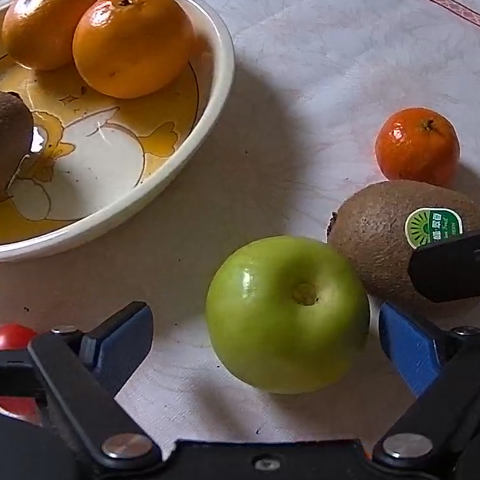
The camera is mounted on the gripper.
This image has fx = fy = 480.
### need width of the small green apple @ (287, 310)
Use a full sentence.
The width across the small green apple @ (287, 310) works out to 0.049 m.

### For this image, determine the depth of the small green apple @ (287, 310). Use a full sentence.
Measured from the camera, the small green apple @ (287, 310) is 0.133 m away.

